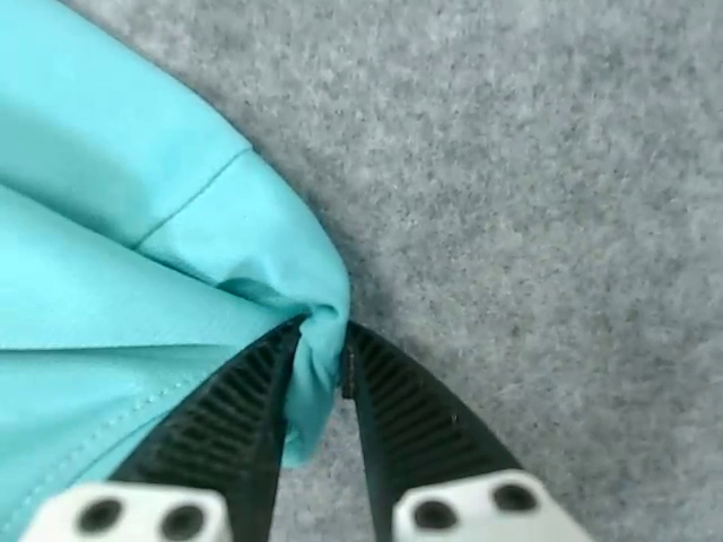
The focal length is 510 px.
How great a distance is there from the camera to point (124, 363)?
122mm

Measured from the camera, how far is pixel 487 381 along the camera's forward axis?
0.444ft

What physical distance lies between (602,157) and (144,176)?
109 mm

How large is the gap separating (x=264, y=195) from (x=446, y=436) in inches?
2.55

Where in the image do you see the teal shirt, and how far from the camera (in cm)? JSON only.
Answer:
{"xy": [124, 215], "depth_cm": 11.9}

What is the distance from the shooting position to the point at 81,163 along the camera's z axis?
116 millimetres

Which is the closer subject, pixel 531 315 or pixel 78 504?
pixel 78 504

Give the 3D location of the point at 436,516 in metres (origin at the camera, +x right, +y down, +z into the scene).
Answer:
(0.012, 0.036, 0.073)

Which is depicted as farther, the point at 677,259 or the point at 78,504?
the point at 677,259

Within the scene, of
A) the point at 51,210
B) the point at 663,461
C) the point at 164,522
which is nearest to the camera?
the point at 164,522

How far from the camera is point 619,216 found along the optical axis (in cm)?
12.9

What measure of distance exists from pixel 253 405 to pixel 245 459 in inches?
0.51

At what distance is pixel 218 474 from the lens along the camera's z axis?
3.18 inches

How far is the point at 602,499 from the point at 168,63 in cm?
15.9

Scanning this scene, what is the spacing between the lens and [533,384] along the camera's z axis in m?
0.136

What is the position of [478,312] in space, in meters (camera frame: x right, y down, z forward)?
(0.032, 0.012, 0.132)

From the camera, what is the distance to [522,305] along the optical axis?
132 mm

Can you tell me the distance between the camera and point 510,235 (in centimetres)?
12.9
